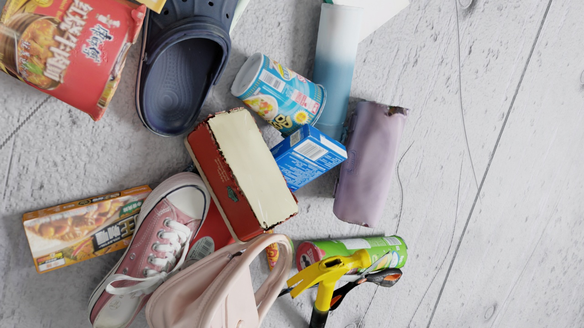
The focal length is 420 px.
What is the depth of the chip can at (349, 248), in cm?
80.8
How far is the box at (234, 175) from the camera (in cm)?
56.2
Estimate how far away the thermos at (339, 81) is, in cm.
65.6
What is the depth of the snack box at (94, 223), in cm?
54.8
